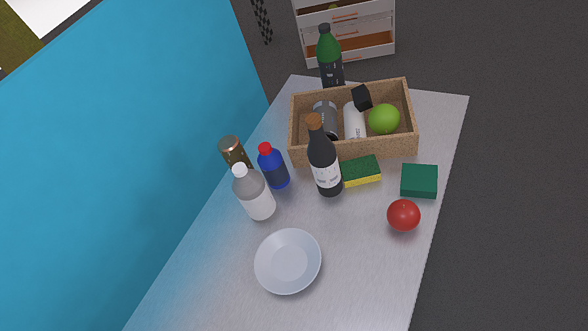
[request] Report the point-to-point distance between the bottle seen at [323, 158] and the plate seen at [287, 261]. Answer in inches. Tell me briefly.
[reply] Somewhere around 9.0 in.
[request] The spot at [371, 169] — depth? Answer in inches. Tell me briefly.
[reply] 30.5 in from the camera.
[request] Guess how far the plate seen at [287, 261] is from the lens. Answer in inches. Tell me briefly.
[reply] Around 28.2 in.
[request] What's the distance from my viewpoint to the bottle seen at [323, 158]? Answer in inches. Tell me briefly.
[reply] The bottle seen at [323, 158] sits about 26.9 in away.
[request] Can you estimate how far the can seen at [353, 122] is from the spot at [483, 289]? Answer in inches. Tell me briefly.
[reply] Roughly 40.9 in.
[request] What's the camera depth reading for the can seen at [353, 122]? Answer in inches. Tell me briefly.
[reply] That's 33.1 in.
